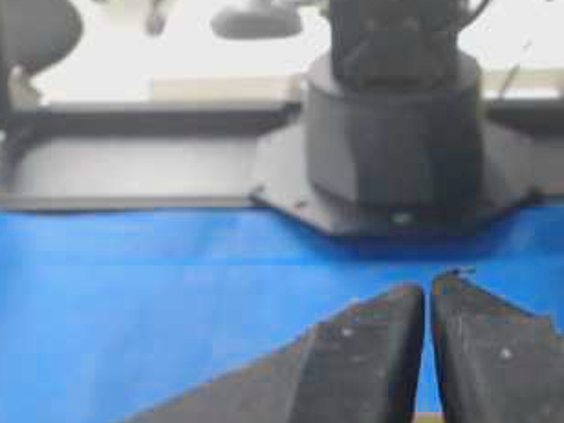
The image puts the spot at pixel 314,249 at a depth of 702 millimetres.
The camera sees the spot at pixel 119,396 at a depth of 588 millimetres.
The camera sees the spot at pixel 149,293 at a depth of 670 millimetres.
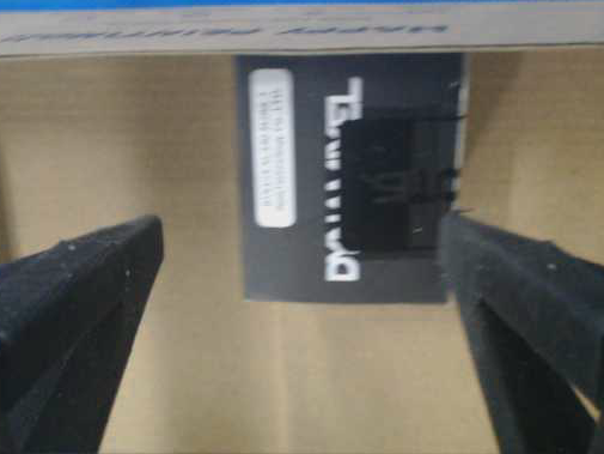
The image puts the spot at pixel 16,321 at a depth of 95 millimetres.
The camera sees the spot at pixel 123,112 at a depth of 213 millimetres.
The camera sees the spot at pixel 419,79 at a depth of 151 millimetres.
